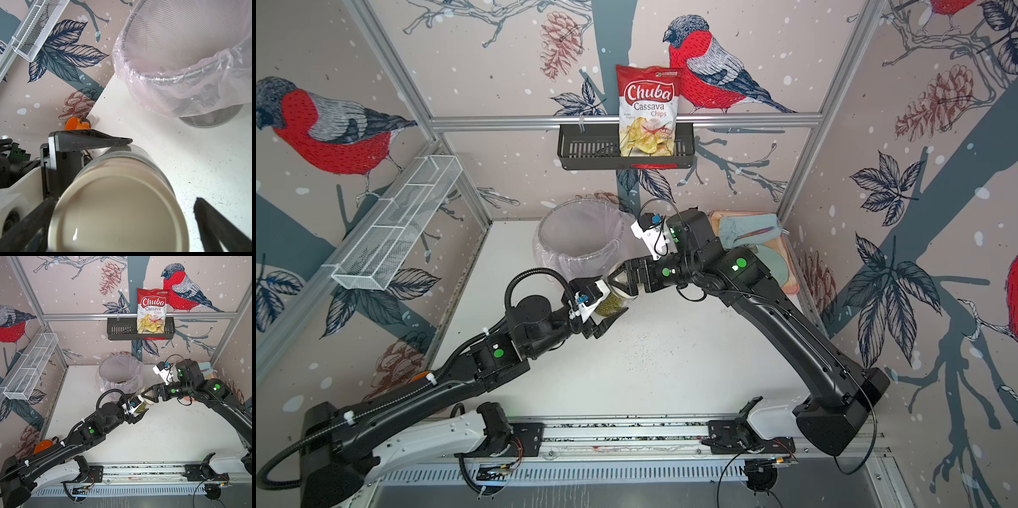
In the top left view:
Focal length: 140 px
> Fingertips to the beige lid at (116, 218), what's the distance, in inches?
0.5 inches
